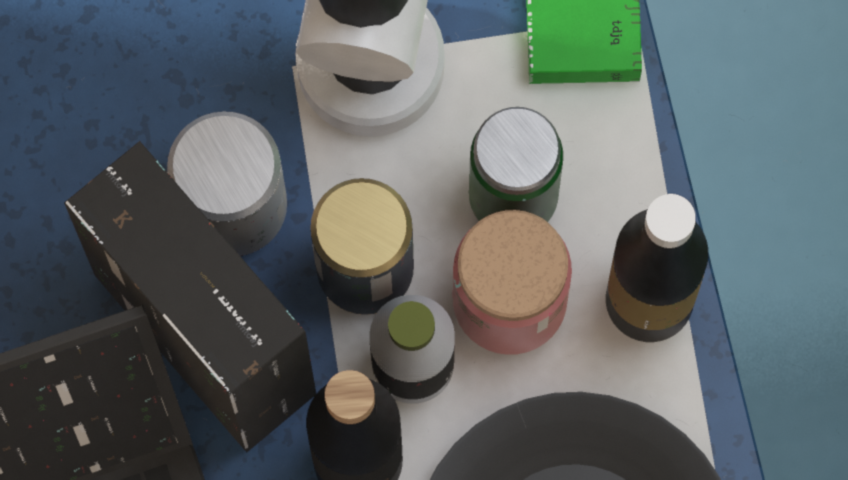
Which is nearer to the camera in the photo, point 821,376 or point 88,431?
point 88,431

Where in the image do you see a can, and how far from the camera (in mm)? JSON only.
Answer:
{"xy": [362, 245], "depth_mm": 2317}

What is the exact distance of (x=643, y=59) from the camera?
2472 mm

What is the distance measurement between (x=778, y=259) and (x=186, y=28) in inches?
33.83

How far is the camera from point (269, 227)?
2405 millimetres

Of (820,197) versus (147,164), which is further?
(820,197)

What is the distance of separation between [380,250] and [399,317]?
0.154 feet

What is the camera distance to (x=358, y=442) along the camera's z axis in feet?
7.348

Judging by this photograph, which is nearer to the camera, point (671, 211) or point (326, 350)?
point (671, 211)

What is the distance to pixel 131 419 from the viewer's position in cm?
234.3

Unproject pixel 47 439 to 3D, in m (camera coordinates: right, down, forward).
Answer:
(-0.244, 0.129, 2.329)

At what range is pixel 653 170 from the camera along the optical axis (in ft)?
8.051

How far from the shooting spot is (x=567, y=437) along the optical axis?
2.401 metres

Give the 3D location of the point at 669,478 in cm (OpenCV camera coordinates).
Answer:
(16.3, 15.9, 239.3)

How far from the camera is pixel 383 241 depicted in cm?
231.8

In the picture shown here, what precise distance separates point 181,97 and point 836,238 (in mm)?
893

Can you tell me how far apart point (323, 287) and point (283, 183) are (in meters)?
0.078

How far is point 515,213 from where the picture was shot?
7.651ft
